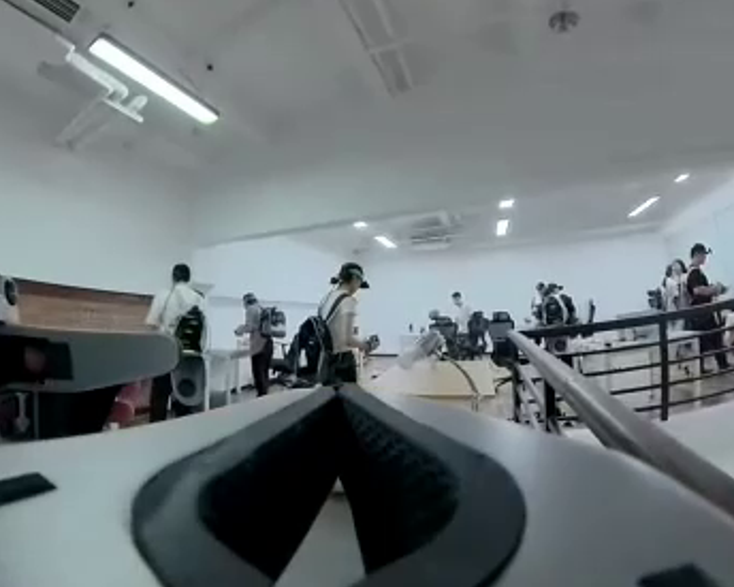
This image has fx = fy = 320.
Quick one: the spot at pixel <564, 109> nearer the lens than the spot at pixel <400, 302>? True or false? True.
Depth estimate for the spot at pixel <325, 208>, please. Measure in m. 3.1
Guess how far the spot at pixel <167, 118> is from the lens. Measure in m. 2.7
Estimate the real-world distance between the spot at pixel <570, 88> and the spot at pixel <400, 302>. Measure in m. 4.1
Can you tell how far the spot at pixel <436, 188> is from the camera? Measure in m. 2.8
